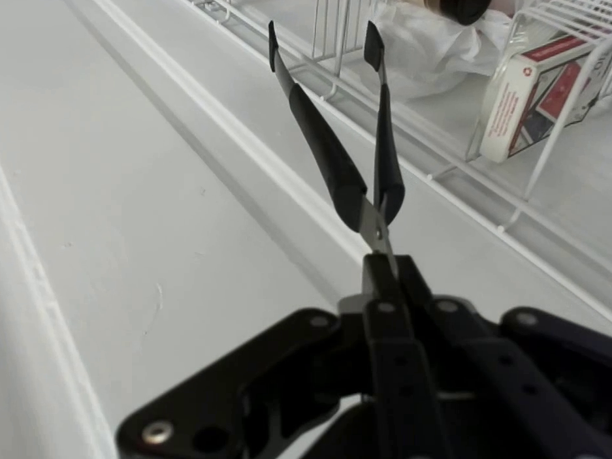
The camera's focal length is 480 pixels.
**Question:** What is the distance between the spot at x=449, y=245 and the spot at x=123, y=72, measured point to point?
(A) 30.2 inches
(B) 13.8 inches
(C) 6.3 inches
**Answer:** (B)

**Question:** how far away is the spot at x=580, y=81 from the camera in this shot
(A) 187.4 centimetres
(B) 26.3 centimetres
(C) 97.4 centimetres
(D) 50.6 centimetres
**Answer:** (B)

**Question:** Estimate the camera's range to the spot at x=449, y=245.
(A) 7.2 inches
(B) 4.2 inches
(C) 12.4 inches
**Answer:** (C)

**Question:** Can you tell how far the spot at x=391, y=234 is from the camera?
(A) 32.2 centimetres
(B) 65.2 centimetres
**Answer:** (A)

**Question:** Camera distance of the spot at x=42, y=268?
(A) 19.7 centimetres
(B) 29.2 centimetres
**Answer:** (B)

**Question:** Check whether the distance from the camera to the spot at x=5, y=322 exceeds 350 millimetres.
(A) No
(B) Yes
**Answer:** (A)

